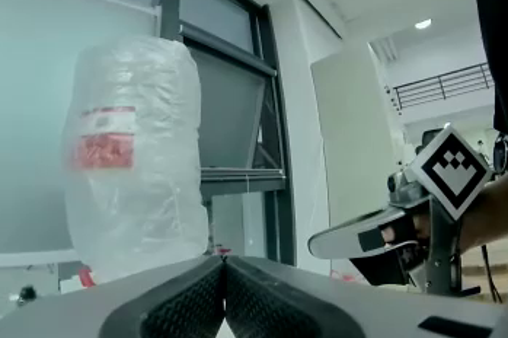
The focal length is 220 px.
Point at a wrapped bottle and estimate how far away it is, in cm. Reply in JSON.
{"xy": [136, 160], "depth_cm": 35.1}
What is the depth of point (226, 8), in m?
1.768
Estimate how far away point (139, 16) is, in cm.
111.8
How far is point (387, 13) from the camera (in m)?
2.207
